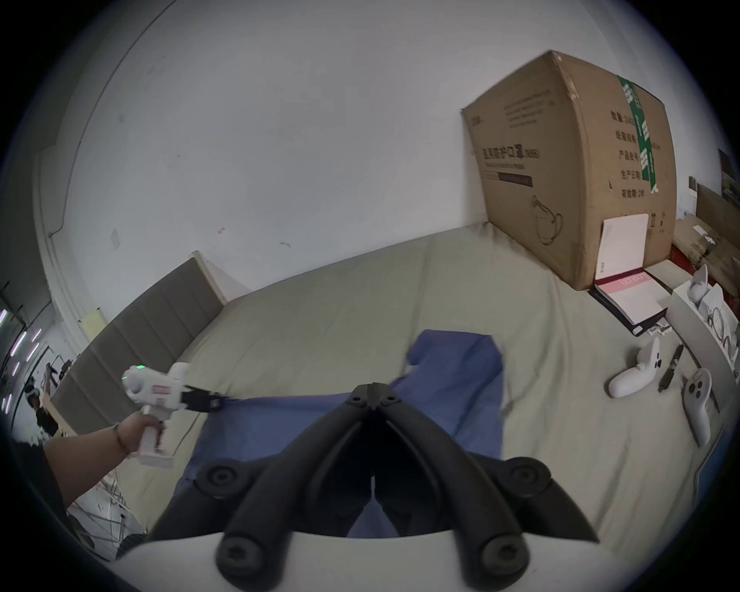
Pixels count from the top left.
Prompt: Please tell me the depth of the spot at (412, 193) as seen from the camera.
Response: approximately 0.827 m

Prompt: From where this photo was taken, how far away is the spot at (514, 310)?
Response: approximately 0.370 m

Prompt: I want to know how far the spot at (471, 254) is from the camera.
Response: approximately 0.621 m

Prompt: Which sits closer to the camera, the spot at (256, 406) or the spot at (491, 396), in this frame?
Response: the spot at (491, 396)

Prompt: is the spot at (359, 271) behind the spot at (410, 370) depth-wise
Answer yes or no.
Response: yes

